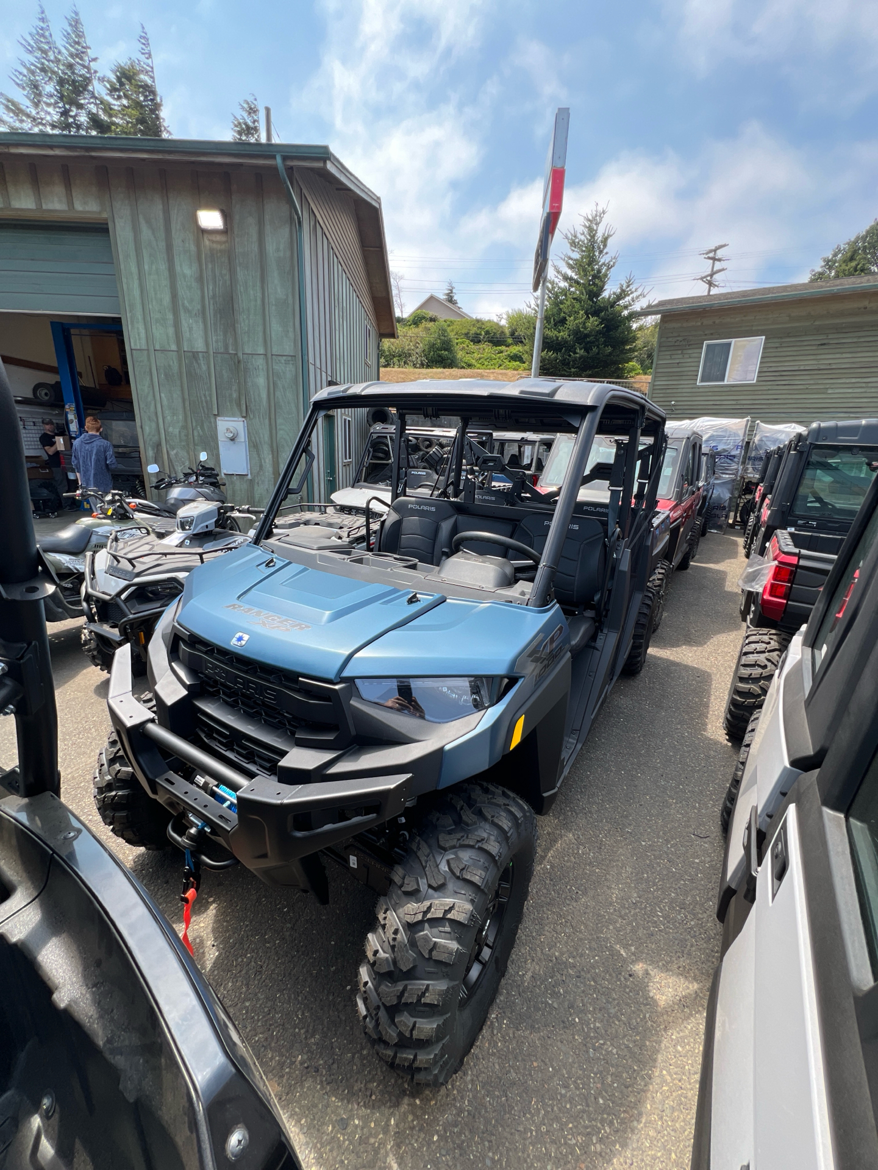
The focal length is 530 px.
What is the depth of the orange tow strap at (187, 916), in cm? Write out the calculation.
Endpoints: (193, 885), (189, 953)
Real size ≈ 22.0 cm
Size in pixels = √((193 − 189)² + (953 − 885)²) = 68 px
Distance from the camera = focal length × real size / size in pixels = 530 × 22.0 / 68 = 171.5 cm
